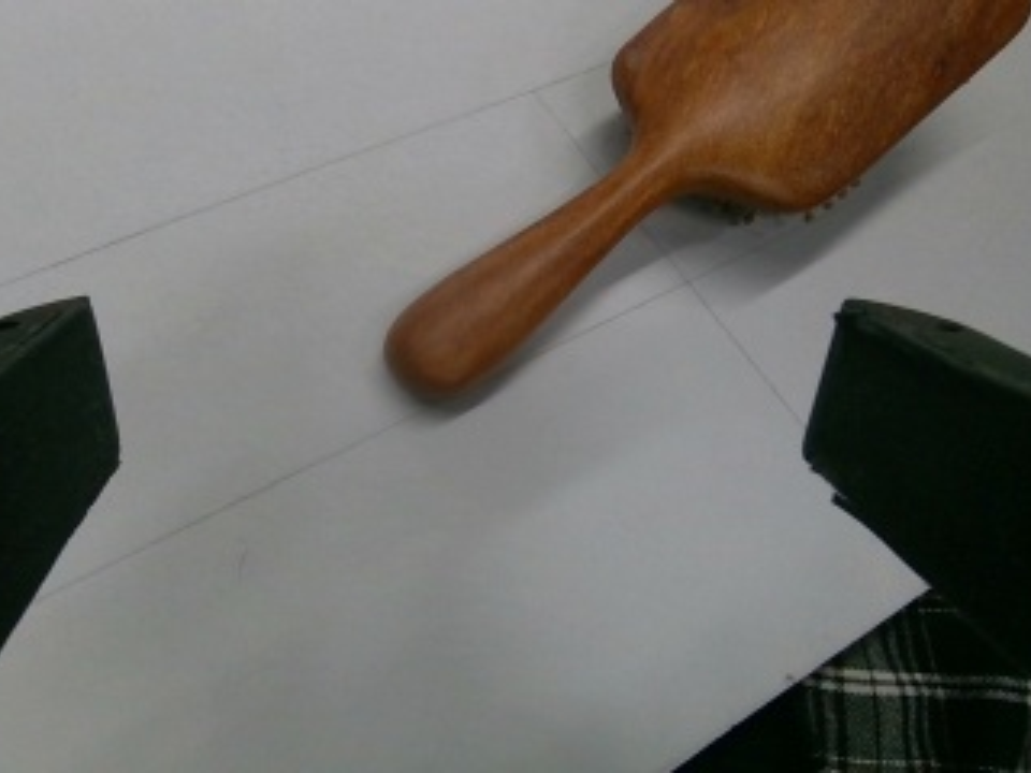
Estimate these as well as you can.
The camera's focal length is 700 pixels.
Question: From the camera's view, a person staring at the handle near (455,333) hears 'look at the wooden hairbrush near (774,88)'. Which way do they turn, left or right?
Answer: Right.

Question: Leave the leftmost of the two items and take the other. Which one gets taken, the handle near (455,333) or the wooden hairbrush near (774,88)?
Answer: The wooden hairbrush.

